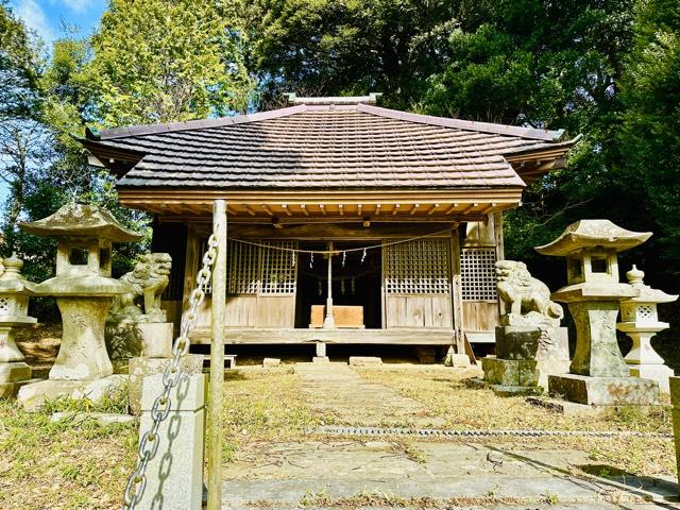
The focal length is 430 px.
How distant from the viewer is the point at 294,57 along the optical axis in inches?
842

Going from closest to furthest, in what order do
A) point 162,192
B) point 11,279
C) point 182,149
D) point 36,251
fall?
point 11,279 < point 162,192 < point 182,149 < point 36,251

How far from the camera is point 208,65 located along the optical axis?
15438 millimetres

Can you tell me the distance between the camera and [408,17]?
19453 mm

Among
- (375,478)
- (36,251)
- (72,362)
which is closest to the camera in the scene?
(375,478)

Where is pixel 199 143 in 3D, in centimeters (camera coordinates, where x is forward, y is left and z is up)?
(966, 319, 252)

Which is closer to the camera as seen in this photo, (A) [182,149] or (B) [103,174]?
(A) [182,149]

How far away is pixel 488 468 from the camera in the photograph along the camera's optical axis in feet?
9.36

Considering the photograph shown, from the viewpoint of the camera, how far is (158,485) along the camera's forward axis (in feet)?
6.47

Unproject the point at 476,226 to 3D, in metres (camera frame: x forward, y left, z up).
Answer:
(9.84, -3.15, 0.65)

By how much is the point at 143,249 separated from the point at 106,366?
44.7ft

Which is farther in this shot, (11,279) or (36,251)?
(36,251)

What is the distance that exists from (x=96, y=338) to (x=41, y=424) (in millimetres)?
1086

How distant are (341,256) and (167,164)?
18.2ft

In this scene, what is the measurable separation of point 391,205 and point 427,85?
12.3 meters

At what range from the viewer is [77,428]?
11.8 feet

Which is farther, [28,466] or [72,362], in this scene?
[72,362]

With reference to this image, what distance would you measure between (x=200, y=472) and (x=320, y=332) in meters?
6.68

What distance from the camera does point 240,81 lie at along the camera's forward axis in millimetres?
18422

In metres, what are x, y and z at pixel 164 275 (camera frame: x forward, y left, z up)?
(6.39, 2.63, -0.31)

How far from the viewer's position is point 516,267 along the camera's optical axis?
21.9ft

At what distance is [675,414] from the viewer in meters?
2.54

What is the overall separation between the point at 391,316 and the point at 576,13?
15407 millimetres
